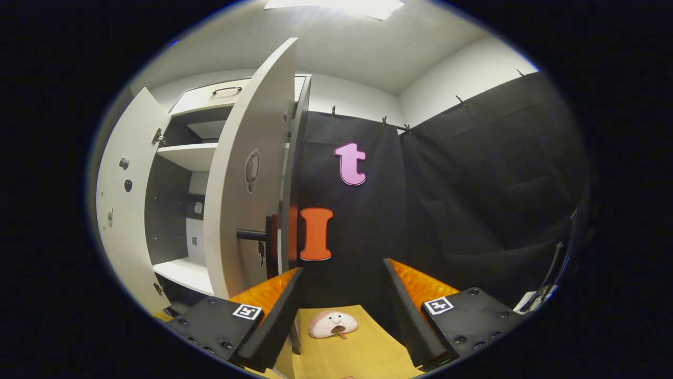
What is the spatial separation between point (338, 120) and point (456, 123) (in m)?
0.799

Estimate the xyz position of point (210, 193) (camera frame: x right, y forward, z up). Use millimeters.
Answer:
(-93, 98, 0)

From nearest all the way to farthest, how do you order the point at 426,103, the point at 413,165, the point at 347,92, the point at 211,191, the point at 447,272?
the point at 211,191, the point at 447,272, the point at 413,165, the point at 426,103, the point at 347,92

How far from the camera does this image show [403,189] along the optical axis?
1006 millimetres

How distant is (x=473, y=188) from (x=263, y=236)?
88.6 cm

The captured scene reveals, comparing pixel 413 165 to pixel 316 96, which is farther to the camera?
pixel 316 96

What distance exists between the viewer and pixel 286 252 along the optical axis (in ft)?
1.121

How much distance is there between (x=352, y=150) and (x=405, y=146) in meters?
0.436

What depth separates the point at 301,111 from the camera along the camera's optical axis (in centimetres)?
41.4

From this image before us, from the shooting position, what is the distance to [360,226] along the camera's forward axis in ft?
2.968

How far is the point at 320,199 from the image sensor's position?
904mm

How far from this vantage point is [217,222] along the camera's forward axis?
9.6 centimetres

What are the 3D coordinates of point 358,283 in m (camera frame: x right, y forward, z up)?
(0.117, 0.818, -0.570)

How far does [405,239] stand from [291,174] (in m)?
0.821

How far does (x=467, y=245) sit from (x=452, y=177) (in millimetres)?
415

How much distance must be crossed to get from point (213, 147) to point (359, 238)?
0.818 meters

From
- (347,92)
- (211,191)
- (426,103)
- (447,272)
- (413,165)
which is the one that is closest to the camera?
(211,191)

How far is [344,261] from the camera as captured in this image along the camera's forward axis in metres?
0.841

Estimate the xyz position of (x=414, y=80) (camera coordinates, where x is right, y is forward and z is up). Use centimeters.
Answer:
(97.1, 150.7, 160.9)

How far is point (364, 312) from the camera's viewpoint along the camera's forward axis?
0.722m

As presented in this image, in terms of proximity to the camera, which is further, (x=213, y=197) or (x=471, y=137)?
(x=471, y=137)

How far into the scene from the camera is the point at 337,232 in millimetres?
874

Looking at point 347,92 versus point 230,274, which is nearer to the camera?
point 230,274
